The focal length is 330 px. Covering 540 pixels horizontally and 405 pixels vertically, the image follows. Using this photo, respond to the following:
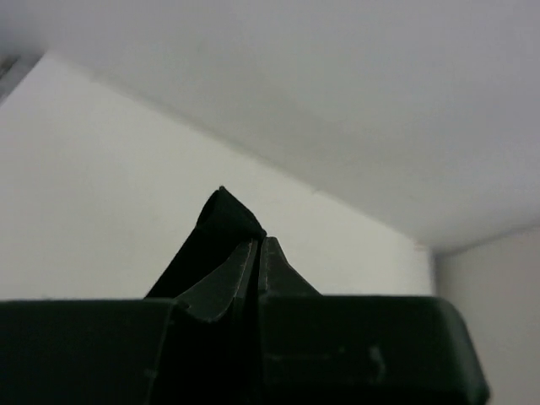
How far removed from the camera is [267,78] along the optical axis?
2.004 ft

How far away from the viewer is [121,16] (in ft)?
1.814

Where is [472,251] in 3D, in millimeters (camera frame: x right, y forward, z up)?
(603, 981, -134)

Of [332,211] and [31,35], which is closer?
[31,35]

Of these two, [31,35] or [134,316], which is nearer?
[134,316]

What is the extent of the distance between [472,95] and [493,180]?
10.20 inches

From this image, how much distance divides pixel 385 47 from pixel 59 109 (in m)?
0.578

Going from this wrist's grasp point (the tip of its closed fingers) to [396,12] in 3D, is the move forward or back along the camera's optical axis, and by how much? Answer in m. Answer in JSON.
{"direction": "forward", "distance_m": 0.333}

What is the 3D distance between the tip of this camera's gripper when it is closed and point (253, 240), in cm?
1.2

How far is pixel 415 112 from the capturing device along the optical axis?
2.035 feet

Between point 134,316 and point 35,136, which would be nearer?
point 134,316

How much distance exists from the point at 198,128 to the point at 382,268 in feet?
1.901

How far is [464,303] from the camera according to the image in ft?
3.088

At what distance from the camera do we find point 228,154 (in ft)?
2.450

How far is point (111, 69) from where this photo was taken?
25.42 inches

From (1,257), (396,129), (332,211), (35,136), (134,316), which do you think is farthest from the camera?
(332,211)

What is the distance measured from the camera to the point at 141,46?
595mm

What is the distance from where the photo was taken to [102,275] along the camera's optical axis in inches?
20.70

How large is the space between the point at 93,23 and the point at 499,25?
655mm

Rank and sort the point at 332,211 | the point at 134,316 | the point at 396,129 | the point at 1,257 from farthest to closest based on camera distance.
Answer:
the point at 332,211 → the point at 396,129 → the point at 1,257 → the point at 134,316

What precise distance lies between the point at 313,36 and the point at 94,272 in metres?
0.518

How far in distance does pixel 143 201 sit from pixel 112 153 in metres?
0.107

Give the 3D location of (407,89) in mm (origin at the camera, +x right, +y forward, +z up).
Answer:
(240, 583, 210)

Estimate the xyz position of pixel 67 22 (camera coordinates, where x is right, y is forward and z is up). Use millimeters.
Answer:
(-362, 577, 327)

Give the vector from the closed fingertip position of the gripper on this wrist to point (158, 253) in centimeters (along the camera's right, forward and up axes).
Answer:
(-19.6, 43.4, -6.6)

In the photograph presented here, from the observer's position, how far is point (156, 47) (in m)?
0.592

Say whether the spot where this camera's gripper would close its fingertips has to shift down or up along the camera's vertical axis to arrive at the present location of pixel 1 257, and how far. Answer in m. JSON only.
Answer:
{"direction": "down", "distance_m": 0.057}
